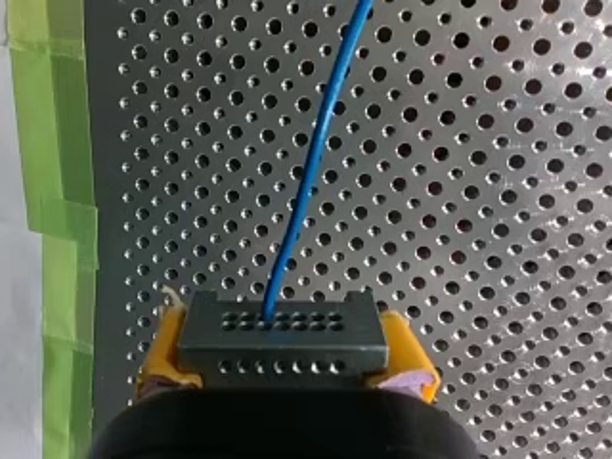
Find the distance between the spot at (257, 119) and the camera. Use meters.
0.341 meters or so.

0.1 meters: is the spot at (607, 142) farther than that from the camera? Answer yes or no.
yes

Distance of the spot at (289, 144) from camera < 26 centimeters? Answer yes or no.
no

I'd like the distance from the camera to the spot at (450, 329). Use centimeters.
It's 36.4 centimeters away.

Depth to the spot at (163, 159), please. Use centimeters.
About 35.8 centimeters.

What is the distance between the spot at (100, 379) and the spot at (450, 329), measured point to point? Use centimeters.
Around 25.5 centimeters, point to point.

